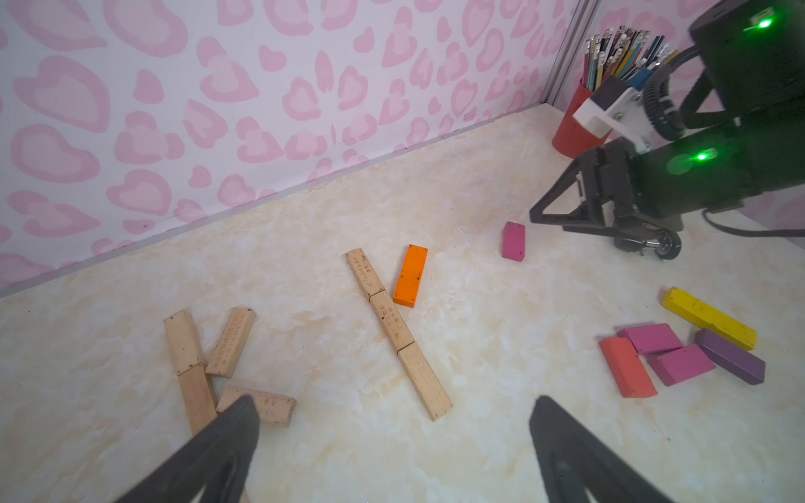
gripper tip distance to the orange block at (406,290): 28.0 cm
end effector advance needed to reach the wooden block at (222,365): 16.4 cm
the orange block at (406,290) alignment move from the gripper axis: right 1.7 cm and down 12.6 cm
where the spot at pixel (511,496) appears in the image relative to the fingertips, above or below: below
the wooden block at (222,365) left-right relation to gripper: left
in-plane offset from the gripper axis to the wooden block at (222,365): left 19.1 cm and down 16.2 cm
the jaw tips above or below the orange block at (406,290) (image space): below
